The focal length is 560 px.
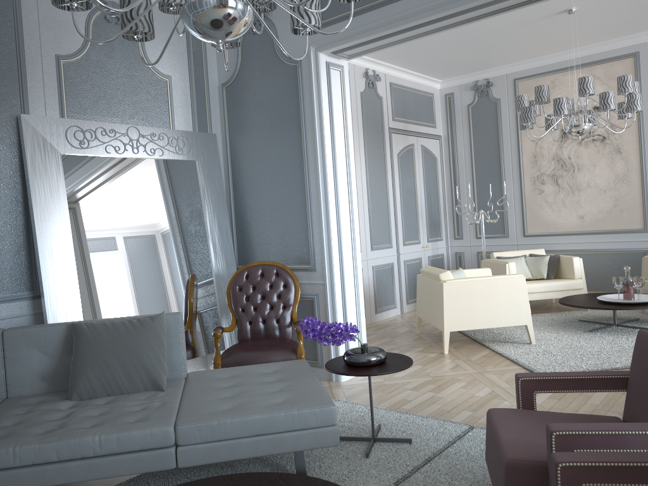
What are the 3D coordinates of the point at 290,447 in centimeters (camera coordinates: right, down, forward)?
(-13, 80, 209)

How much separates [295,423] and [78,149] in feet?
7.36

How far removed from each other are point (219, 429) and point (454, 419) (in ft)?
4.56

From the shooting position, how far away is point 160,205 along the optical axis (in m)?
3.78

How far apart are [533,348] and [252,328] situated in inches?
83.6

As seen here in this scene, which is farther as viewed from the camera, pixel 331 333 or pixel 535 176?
pixel 535 176

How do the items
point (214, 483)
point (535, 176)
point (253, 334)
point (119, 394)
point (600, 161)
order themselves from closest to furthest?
point (214, 483) < point (119, 394) < point (253, 334) < point (600, 161) < point (535, 176)

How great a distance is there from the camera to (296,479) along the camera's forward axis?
1.82 m

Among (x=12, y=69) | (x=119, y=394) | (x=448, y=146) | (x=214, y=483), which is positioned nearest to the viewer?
(x=214, y=483)

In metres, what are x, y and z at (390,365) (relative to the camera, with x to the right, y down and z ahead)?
(0.30, 0.60, 2.55)

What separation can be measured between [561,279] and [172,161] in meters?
4.00

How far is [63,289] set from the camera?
3181 mm

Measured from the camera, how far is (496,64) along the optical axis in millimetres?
6453

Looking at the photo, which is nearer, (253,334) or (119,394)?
(119,394)

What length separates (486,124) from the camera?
6767mm

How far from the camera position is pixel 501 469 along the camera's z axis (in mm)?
1624

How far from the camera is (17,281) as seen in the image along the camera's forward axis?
3152mm

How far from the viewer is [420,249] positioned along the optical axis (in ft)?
21.7

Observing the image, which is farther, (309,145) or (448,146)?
(448,146)

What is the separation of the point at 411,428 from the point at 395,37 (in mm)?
2301

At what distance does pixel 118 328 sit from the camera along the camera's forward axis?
8.35 ft

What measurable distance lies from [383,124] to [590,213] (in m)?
2.44

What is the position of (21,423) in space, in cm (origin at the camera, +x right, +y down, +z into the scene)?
(-116, 73, 216)
